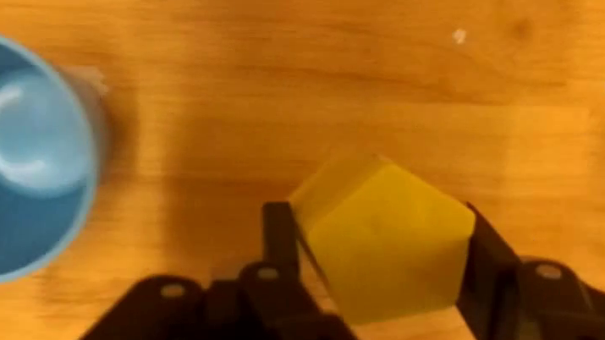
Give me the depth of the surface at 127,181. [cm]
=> 27.5 cm.
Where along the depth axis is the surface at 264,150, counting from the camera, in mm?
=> 279 mm.
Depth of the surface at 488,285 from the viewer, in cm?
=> 14.0 cm.
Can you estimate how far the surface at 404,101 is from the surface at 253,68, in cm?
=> 6.9 cm.
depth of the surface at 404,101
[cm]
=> 28.3 cm.
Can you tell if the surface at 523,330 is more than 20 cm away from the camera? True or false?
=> False.
